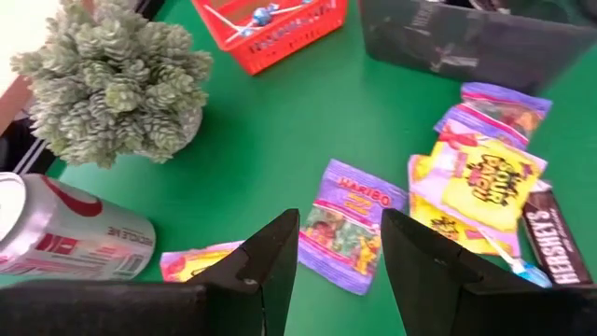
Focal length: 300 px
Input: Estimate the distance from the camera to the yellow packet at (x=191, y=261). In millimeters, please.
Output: 258 millimetres.
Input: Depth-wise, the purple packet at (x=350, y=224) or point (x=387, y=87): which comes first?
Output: The purple packet at (x=350, y=224).
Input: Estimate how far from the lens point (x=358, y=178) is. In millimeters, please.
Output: 270 millimetres.
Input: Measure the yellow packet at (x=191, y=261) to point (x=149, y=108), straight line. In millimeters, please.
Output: 131 millimetres.
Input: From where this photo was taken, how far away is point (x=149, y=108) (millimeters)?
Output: 234 millimetres.
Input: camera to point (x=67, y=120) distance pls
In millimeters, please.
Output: 220 millimetres.
